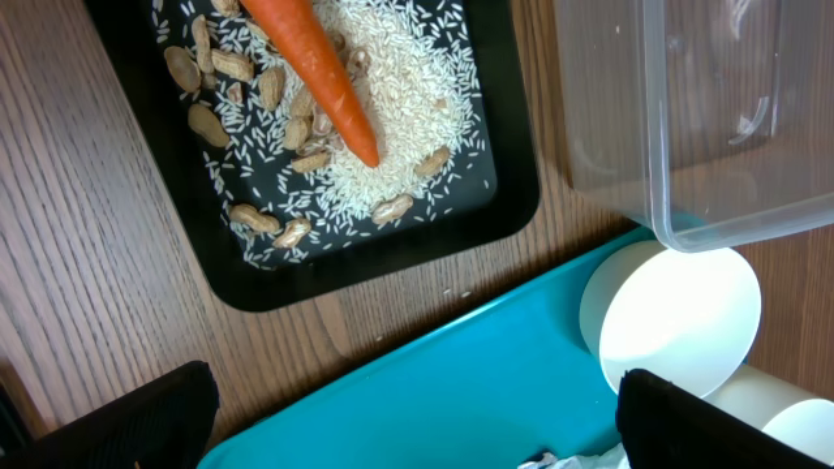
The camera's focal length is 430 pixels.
My fingers vs the teal tray @ (490, 392): how far apart, left to right?
1. left 5.4 centimetres 2. right 5.4 centimetres
Answer:
2. right 5.4 centimetres
Depth estimate for the teal tray @ (490, 392), please.
1. 66.8 centimetres 2. 31.5 centimetres 3. 14.8 centimetres 4. 7.0 centimetres
Answer:
2. 31.5 centimetres
how much do we translate the arm in the plane normal to the approach direction to target the carrot @ (293, 39)
1. left 5.9 centimetres and up 6.8 centimetres 2. right 5.9 centimetres and up 6.8 centimetres 3. right 5.9 centimetres and down 6.8 centimetres 4. left 5.9 centimetres and down 6.8 centimetres
Answer:
1. left 5.9 centimetres and up 6.8 centimetres
